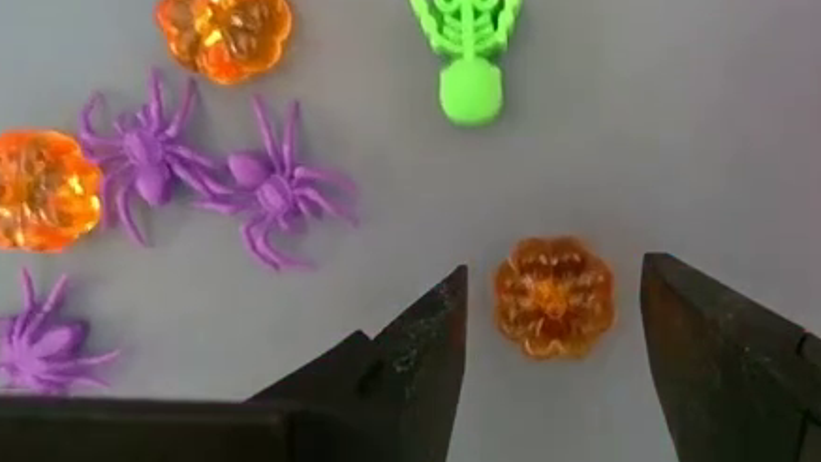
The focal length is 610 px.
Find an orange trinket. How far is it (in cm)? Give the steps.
Pixel: (30, 200)
Edges: (31, 130), (31, 250)
Apparent span = 250 − 130 = 120 px
True span ≈ 2.3 cm
Distance = focal length × true span / apparent span = 610 × 2.3 / 120 = 11.7 cm
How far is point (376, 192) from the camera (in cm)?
11.9
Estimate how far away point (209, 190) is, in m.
0.119
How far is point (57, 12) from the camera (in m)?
0.119
